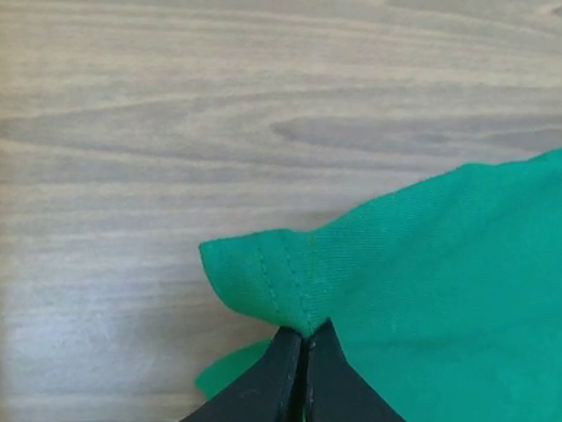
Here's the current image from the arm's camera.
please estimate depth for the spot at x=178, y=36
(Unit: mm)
273 millimetres
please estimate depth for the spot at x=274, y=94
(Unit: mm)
275 millimetres
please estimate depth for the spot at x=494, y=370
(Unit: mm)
259 millimetres
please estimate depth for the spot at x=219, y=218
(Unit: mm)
259 millimetres
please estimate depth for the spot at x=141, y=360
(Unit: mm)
240 millimetres
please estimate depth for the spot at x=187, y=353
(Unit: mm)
244 millimetres
